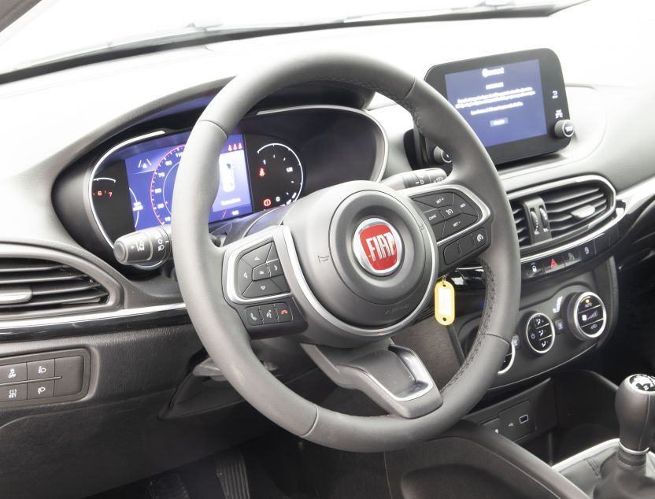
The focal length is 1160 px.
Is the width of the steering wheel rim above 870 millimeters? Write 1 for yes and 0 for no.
0
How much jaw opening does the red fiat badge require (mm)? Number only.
56
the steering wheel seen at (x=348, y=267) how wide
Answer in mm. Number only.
384
